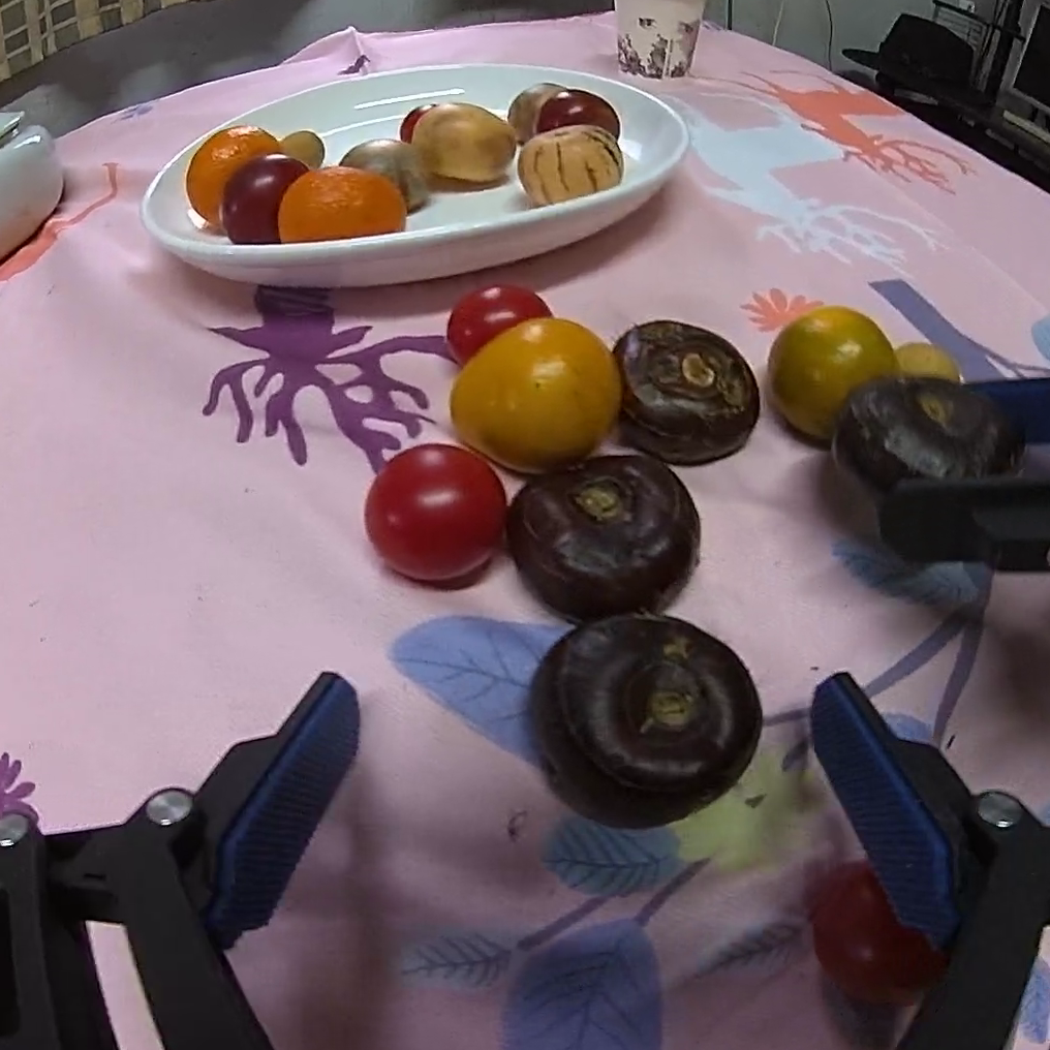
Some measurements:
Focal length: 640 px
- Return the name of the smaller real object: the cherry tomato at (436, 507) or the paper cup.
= cherry tomato
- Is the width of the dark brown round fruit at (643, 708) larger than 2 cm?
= Yes.
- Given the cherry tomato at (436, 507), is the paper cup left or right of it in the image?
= right
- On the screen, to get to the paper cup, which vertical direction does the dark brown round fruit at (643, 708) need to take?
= up
